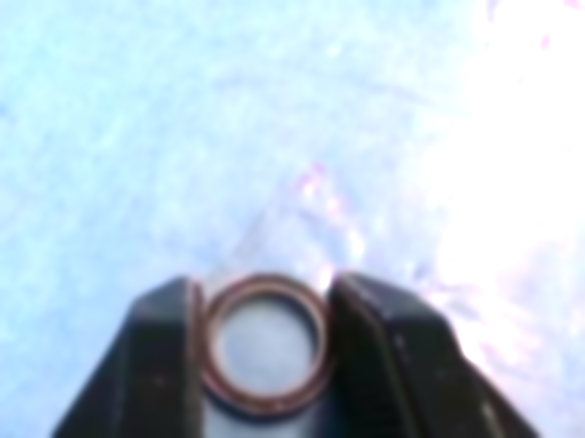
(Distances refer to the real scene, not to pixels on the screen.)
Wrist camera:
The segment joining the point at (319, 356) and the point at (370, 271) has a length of 1.6cm.
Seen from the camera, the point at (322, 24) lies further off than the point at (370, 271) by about 2.3cm.
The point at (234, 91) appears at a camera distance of 12.9cm.
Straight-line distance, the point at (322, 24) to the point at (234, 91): 2.1cm.
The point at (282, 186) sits 12.0cm from the camera.
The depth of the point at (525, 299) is 11.0cm.
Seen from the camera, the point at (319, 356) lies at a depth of 10.4cm.
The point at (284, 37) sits 13.4cm from the camera.
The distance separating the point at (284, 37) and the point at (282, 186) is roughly 3.1cm.
